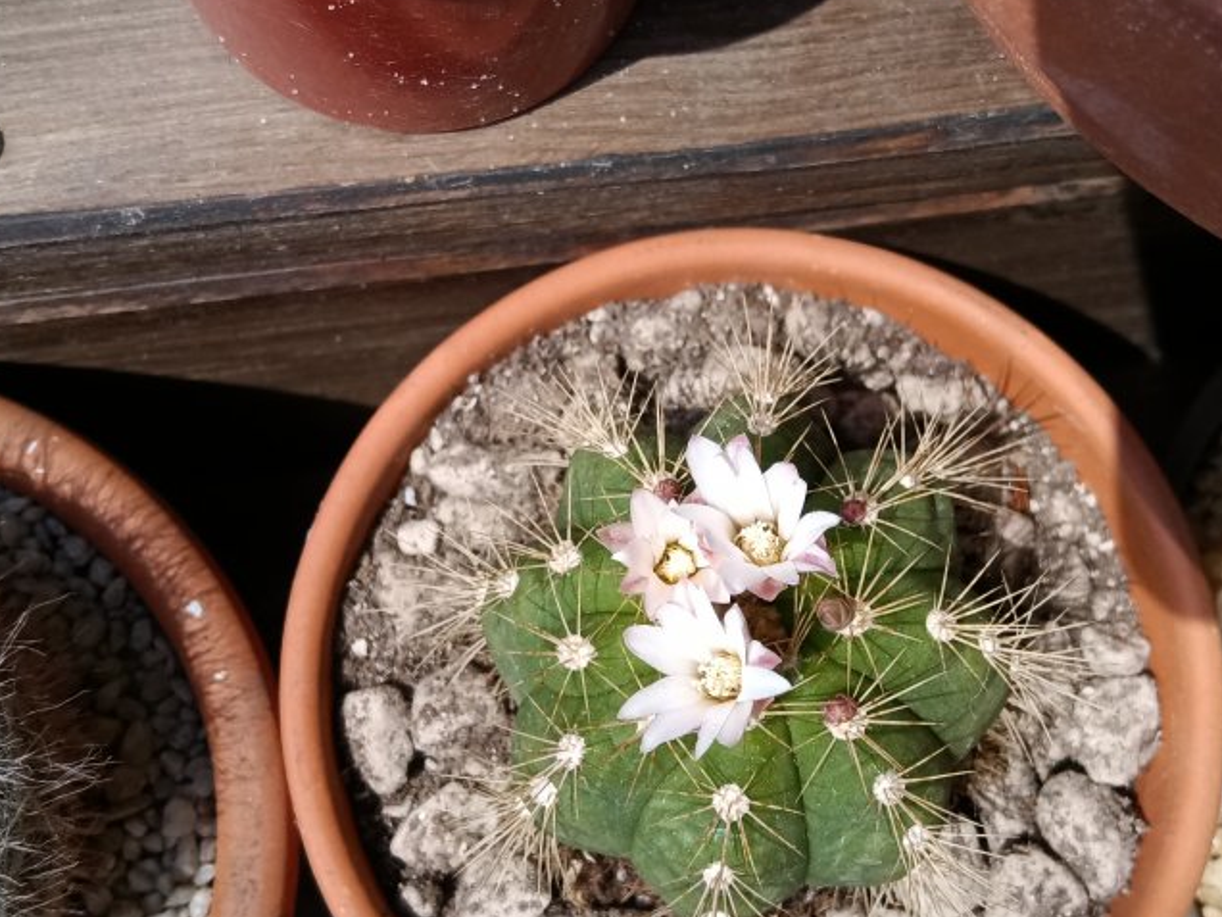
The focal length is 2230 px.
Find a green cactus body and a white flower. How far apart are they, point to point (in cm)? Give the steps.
Green cactus body: at (802, 744), depth ~ 30.7 cm
White flower: at (700, 673), depth ~ 28.3 cm
Gap in the image plane ~ 1.9 cm
Depth gap = 30.7 - 28.3 = 2.4 cm
Straight-line distance = sqrt(gap in the image plane**2 + depth gap**2) = sqrt(1.9**2 + 2.4**2) = 3.1 cm
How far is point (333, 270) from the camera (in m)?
0.368
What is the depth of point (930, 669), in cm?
31.3
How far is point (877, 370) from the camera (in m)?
0.372
